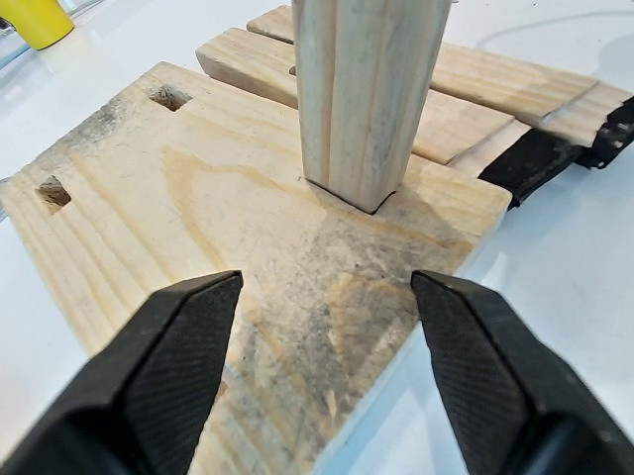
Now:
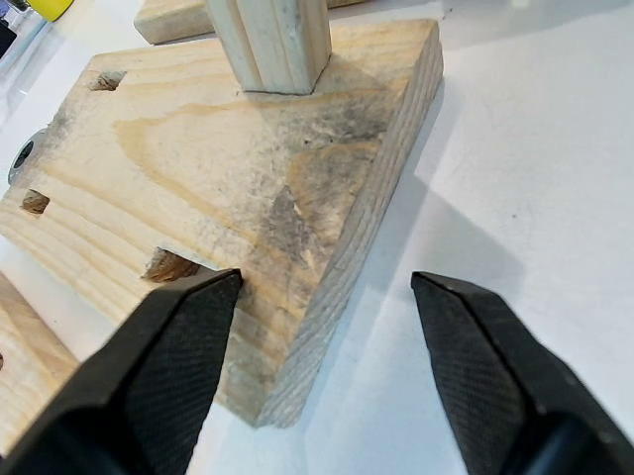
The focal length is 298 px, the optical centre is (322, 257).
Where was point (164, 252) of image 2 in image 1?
hidden
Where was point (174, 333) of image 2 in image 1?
on the gripper
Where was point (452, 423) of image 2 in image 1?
on the gripper
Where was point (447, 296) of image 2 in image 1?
on the gripper
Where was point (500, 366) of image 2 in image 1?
on the gripper
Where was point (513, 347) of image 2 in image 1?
on the gripper
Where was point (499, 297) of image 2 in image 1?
on the gripper
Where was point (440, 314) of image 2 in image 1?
on the gripper
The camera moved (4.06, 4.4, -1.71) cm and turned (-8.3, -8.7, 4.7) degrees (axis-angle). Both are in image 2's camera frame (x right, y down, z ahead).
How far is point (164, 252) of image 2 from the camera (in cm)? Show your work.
In image 1: hidden, so can't triangulate
Estimated depth: about 11.7 cm
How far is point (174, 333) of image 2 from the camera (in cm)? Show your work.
In image 1: it moves with the camera, so can't triangulate
Estimated depth: about 6.3 cm
